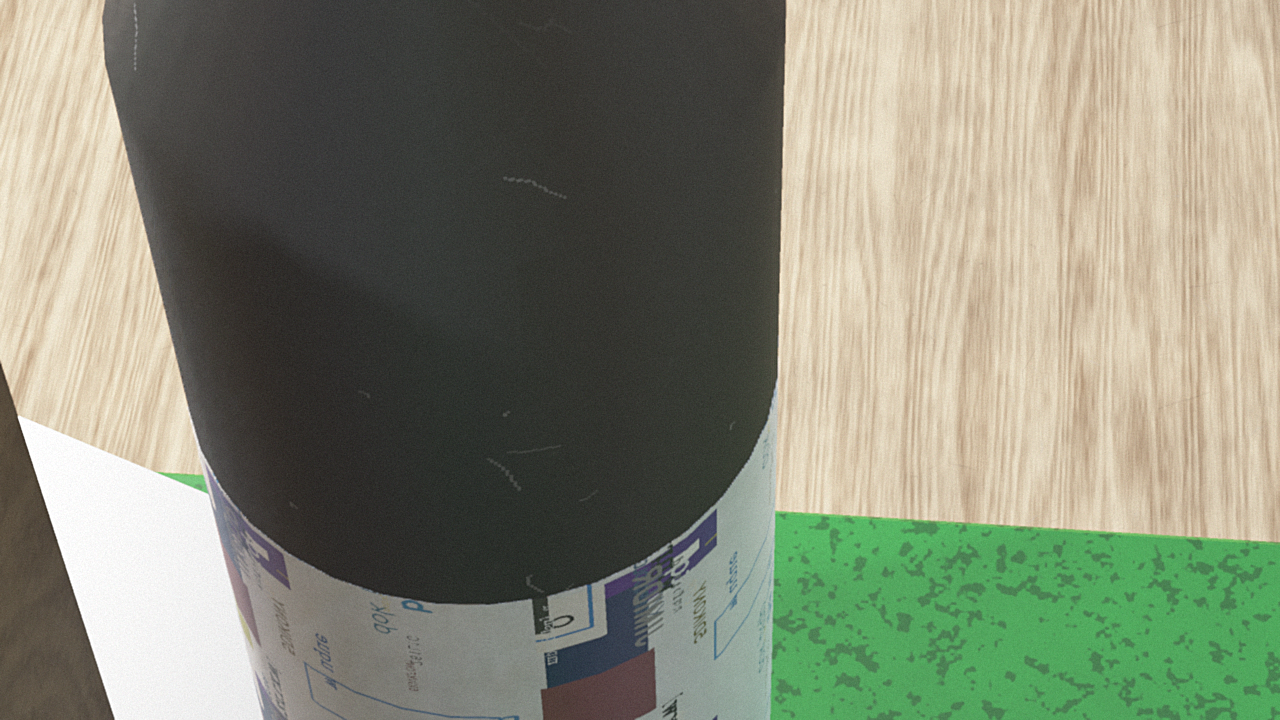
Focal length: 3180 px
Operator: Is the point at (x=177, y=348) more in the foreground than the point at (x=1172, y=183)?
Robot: Yes.
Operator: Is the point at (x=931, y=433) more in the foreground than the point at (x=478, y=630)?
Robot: No.
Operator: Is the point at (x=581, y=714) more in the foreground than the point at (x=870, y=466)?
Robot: Yes.
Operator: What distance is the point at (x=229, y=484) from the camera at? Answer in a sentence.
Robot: Relative to the camera, the point at (x=229, y=484) sits at a depth of 0.452 meters.
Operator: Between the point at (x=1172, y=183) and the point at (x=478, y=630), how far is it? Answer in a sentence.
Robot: The direct distance between the point at (x=478, y=630) and the point at (x=1172, y=183) works out to 1.255 meters.
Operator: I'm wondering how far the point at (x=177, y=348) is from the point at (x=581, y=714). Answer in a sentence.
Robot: Taking depth into account, the point at (x=581, y=714) and the point at (x=177, y=348) are 0.086 meters apart.
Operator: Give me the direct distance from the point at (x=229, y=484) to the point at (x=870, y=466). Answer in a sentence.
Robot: The estimated distance from the point at (x=870, y=466) to the point at (x=229, y=484) is 1.125 meters.
